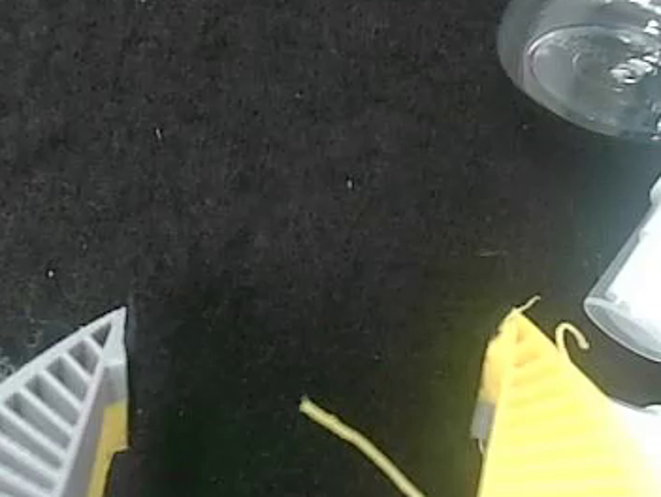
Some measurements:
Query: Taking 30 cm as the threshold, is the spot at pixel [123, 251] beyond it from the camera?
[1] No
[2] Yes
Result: [1]
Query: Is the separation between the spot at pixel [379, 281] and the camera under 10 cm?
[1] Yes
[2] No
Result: [2]
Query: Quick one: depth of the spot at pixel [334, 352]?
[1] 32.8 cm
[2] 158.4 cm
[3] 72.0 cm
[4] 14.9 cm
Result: [4]
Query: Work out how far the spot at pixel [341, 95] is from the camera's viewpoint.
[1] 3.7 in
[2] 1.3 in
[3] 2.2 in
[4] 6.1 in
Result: [4]
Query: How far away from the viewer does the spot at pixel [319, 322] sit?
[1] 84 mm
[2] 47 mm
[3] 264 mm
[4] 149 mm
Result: [4]
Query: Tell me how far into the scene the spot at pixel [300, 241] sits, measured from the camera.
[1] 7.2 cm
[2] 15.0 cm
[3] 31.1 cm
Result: [2]
